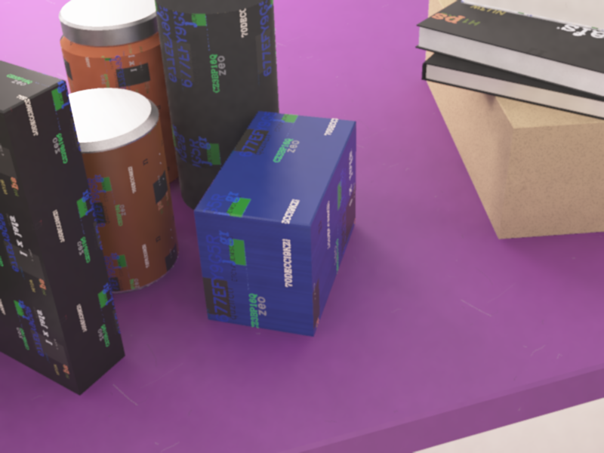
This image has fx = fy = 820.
Let me know the depth of the can at column 127, row 185. Measure in mm.

475

Taking depth into account, what's the distance between the box at column 278, row 222 and the can at column 127, row 185 in mm?

97

What's the depth of the spot at pixel column 569, row 300 in this frame in mm?

502

Estimate how far from the lens the box at column 278, row 222 is. Measure in mm.

439

Which is the closer of the two, the spot at pixel column 45, row 285 or the spot at pixel column 191, row 4?

spot at pixel column 45, row 285

From where the camera stands, is the spot at pixel column 411, row 179 or the spot at pixel column 198, row 57 closer?

spot at pixel column 198, row 57

In the actual world, the spot at pixel column 45, row 285 is how far from the spot at pixel column 261, row 198 in mm?

124

